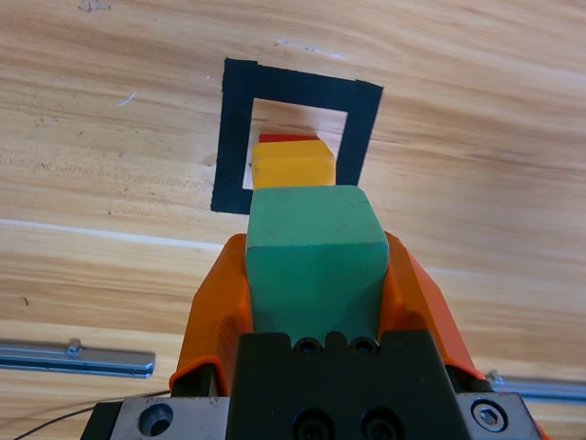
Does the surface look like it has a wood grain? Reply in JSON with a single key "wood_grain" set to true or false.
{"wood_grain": true}
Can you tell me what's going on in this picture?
A gripper with orange fingers holds a green block above a wooden surface, near a yellow block and a bit of red inside a black square outline.
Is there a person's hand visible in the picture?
No, there is no hand in view.
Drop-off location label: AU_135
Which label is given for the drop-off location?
AU_135
checking depth order, the point at (483, 92) or the yellow cube at (293, 165) nearer the camera?
the yellow cube at (293, 165)
